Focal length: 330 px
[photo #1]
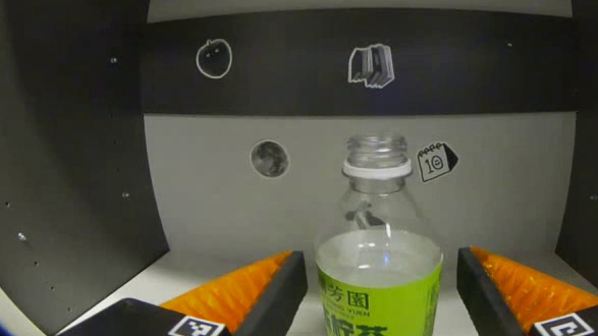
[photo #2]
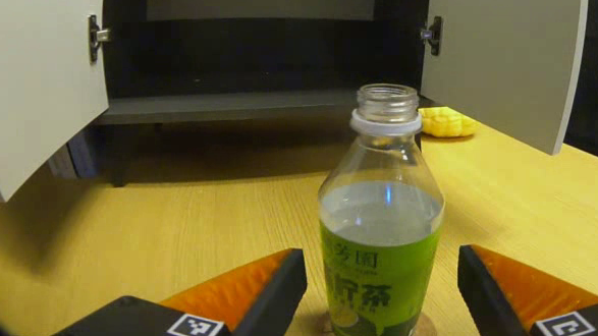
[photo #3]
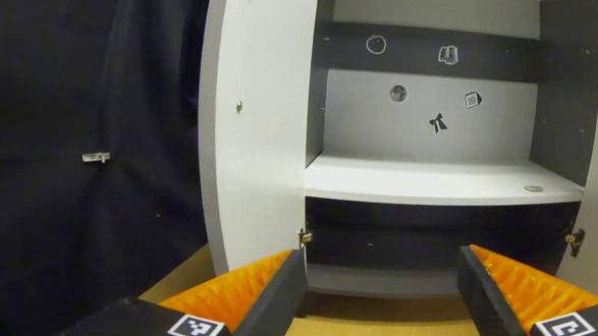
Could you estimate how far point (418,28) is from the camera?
610 mm

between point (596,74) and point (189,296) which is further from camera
Point (596,74)

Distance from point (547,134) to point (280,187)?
566 mm

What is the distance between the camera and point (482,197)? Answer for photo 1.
298 mm

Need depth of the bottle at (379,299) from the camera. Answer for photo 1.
141 mm

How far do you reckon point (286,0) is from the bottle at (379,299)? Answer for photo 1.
291 mm

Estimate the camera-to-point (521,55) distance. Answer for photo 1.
245 mm

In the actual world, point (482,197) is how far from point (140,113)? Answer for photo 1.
395 mm

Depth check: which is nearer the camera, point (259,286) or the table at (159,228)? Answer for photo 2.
Point (259,286)

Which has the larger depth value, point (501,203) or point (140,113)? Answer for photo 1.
Point (140,113)

